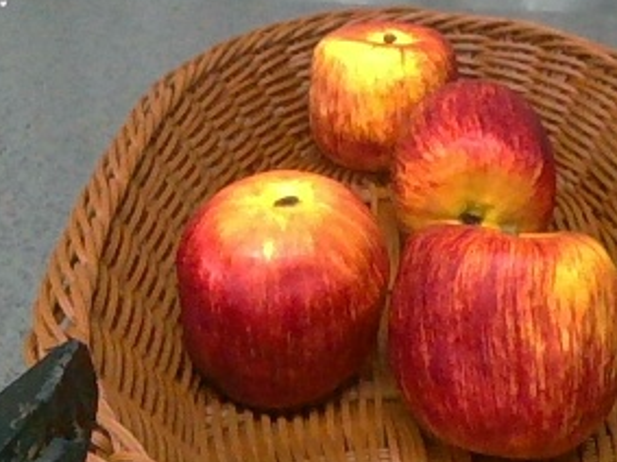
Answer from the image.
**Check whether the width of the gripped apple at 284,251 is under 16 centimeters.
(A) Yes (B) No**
A

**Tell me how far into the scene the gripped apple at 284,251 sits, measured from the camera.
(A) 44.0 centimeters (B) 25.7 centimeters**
B

